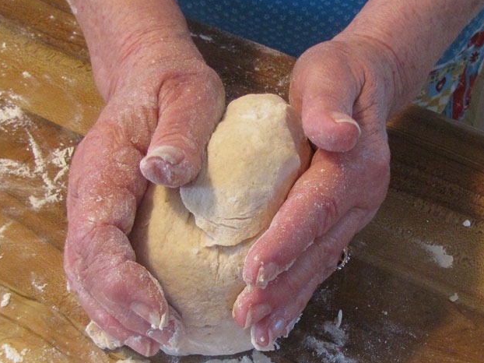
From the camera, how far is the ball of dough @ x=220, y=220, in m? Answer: Approximately 0.412 metres.
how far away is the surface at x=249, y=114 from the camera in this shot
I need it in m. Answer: Approximately 0.426 metres.
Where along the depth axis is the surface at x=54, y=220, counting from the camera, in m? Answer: Approximately 0.514 metres.
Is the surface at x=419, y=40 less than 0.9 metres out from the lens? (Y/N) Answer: Y.
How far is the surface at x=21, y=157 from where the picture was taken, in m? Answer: Approximately 0.543 metres.
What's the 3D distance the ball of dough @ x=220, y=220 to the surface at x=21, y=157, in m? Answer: Approximately 0.199 metres.
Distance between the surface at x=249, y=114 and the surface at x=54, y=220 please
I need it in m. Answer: Approximately 0.160 metres.
